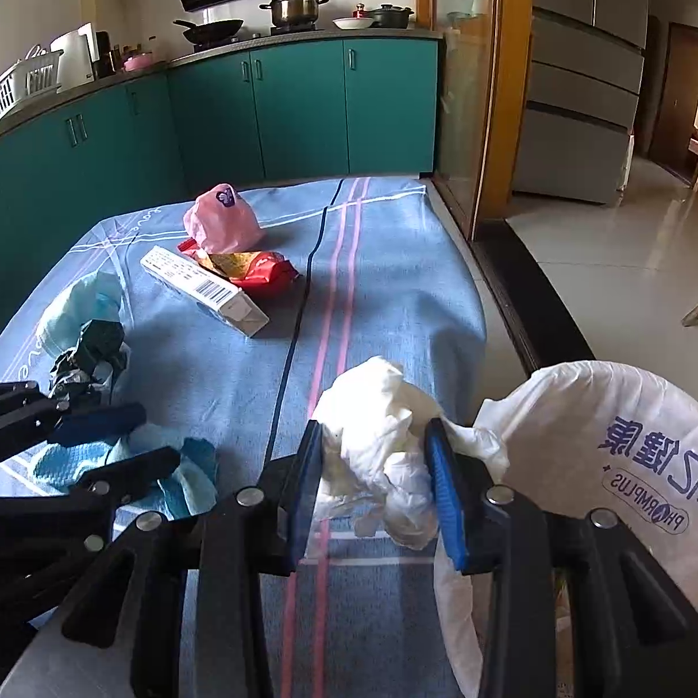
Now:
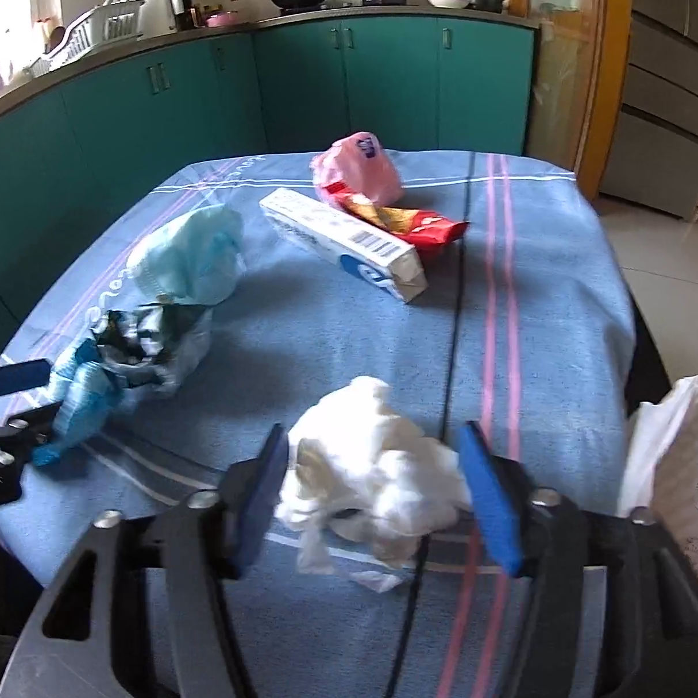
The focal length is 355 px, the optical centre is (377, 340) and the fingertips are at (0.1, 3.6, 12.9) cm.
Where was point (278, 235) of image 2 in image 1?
[160, 288]
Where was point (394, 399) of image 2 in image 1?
[232, 422]
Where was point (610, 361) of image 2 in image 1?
[436, 366]
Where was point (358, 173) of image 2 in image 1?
[218, 223]
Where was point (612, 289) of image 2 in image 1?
[459, 294]
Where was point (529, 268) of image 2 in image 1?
[369, 288]
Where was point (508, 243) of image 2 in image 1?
[351, 267]
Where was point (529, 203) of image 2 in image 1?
[377, 224]
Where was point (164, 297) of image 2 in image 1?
[63, 359]
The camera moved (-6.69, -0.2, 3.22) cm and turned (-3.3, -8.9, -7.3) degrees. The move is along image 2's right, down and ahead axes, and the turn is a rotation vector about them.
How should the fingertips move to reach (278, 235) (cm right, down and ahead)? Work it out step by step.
Same point in image 1: (160, 288)
Lens distortion: too large to triangulate
Estimated depth ≈ 27.9 cm
Right of the camera ≈ -8.3 cm
Down from the camera ≈ -8.7 cm
Offset = (right, down, depth) − fingertips = (-8.3, -8.7, 27.9) − (0.1, 3.6, 12.9) = (-8.4, -12.3, 15.0) cm
Between the fingers? no
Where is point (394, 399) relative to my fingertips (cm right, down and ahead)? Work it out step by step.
Same point in image 1: (232, 422)
Lens distortion: too large to triangulate
Estimated depth ≈ 17.4 cm
Right of the camera = (x − centre x) × depth / focal length = (394 − 377) × 17.4 / 355 = 0.8 cm
Down from the camera = (y − centre y) × depth / focal length = (399 − 340) × 17.4 / 355 = 2.9 cm
Offset = (right, down, depth) − fingertips = (0.8, 2.9, 17.4) − (0.1, 3.6, 12.9) = (0.7, -0.7, 4.5) cm
Between the fingers? no
